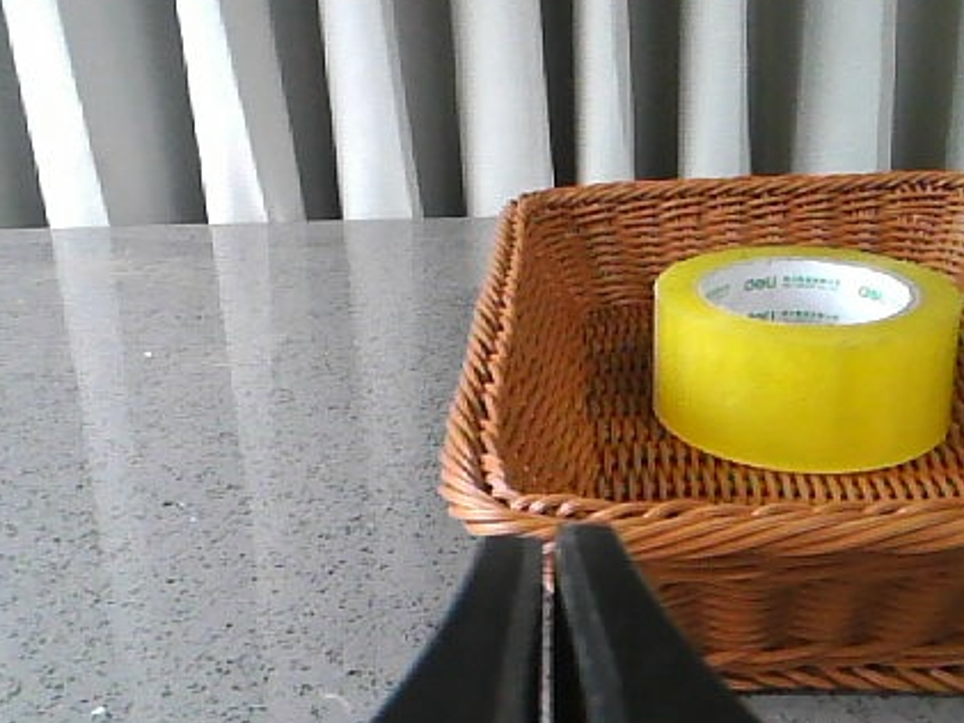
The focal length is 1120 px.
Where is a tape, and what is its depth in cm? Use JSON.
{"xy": [809, 358], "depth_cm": 37.5}
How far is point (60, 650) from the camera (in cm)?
33.6
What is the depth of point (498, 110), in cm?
75.5
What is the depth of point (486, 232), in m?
0.734
